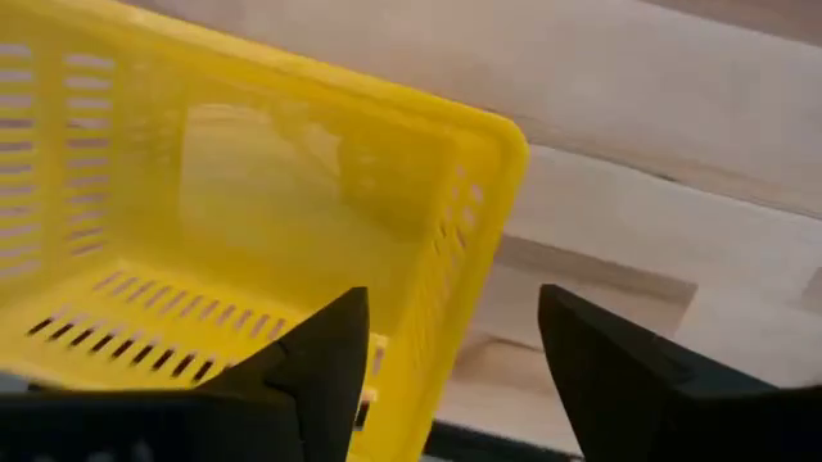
Input: Give the depth of the yellow basket seen at x=244, y=231 relative to the camera. In inches, please.
Output: 6.9 in
Input: I need to line up with the yellow basket seen at x=244, y=231. How far sideways in inches?
Output: 3.4 in left
